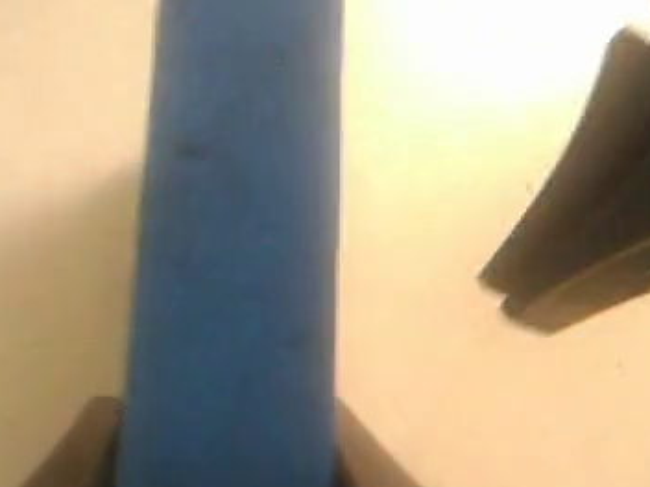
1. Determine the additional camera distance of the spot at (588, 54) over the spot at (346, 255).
Around 3.6 in, I think.
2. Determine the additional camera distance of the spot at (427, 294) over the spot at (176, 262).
Around 7.7 in, I think.
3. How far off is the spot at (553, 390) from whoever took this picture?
Estimated at 12.3 in.
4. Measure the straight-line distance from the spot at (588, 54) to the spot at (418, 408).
Roughly 6.7 in.
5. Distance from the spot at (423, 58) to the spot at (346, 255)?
Around 3.3 in, point to point.
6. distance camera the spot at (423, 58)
12.5 in or so.
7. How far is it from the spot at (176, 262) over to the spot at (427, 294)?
Estimated: 7.9 in.
